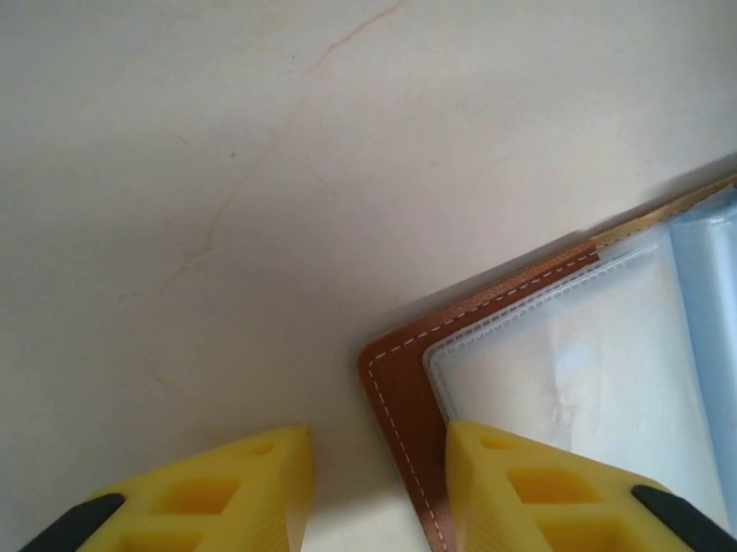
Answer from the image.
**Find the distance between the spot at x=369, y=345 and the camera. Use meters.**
0.089

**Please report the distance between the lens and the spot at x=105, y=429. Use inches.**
3.2

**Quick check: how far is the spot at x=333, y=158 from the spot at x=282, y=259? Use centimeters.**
2.1

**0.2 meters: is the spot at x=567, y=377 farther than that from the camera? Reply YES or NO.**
NO.

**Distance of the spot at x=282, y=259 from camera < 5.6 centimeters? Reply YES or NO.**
NO.

